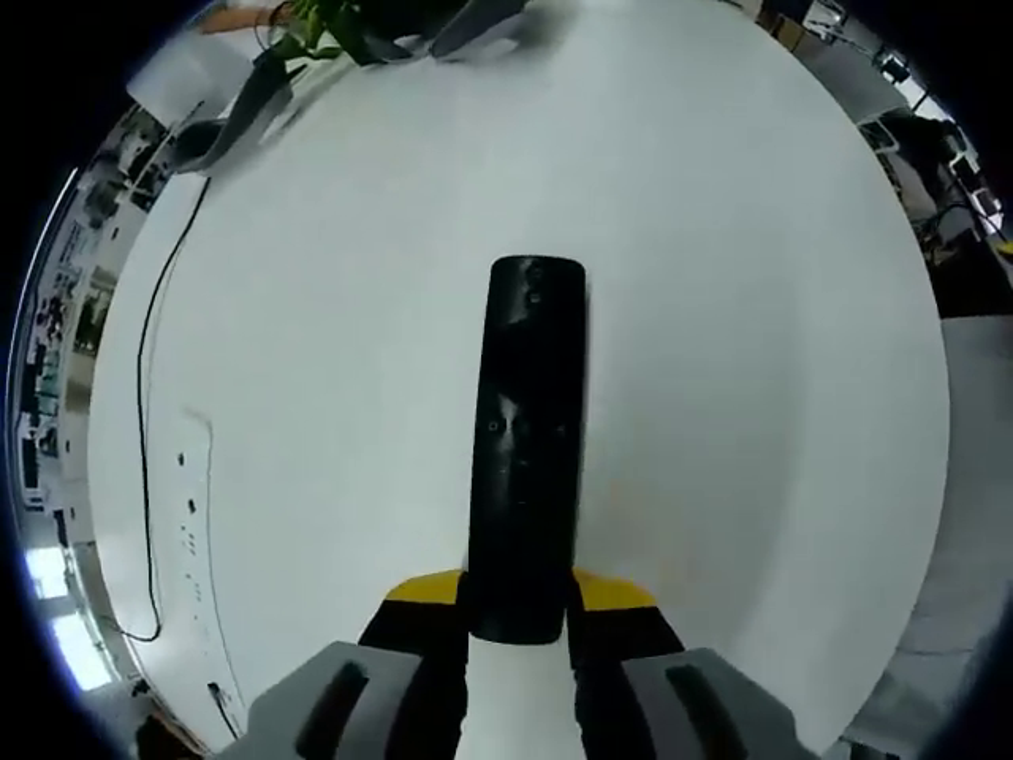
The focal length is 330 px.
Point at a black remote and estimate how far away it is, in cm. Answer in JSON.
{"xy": [524, 442], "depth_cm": 10.7}
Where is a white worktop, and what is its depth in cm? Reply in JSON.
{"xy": [760, 315], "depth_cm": 12.8}
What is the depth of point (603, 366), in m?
0.13
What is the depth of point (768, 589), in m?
0.11
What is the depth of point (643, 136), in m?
0.14
